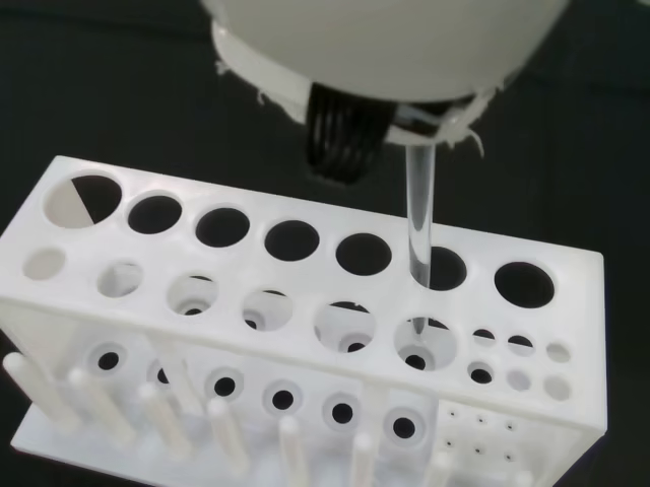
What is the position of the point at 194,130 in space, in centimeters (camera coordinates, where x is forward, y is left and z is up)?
(40.7, 8.7, 7.5)

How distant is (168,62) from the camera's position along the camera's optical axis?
0.45m

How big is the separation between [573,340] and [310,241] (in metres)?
0.17

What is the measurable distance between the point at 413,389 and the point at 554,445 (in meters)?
0.07

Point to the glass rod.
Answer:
(418, 228)

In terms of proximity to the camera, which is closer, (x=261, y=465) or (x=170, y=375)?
(x=170, y=375)

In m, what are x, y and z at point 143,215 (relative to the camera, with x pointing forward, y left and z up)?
(0.365, 0.108, 0.017)

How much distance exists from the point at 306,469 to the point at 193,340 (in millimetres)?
76

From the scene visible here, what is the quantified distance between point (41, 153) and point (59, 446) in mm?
197

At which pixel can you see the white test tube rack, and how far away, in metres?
(305, 305), 0.226 metres

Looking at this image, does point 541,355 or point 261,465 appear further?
point 261,465

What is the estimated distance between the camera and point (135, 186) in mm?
261

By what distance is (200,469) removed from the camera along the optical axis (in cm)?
27.3

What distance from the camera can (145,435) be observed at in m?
0.28

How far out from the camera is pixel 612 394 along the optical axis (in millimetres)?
300

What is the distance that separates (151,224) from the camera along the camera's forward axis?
0.36 metres

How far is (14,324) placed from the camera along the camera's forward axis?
258 mm

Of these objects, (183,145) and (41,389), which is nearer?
(41,389)

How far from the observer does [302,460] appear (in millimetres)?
242
